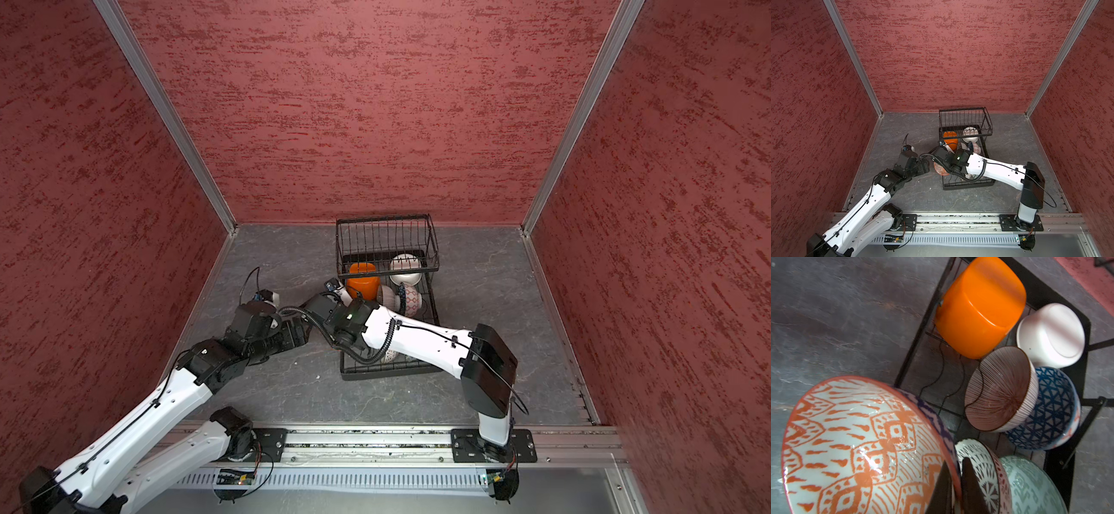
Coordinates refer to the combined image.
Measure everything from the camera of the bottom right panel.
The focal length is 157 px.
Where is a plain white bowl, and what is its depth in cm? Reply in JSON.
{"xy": [1050, 334], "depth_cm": 24.4}
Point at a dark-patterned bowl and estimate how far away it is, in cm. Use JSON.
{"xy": [989, 486], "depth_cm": 15.5}
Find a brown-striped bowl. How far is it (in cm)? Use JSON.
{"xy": [997, 392], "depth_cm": 25.1}
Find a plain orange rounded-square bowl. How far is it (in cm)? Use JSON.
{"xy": [980, 305], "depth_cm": 17.7}
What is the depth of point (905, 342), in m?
0.246
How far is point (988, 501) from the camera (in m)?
0.149
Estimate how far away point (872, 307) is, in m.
0.236
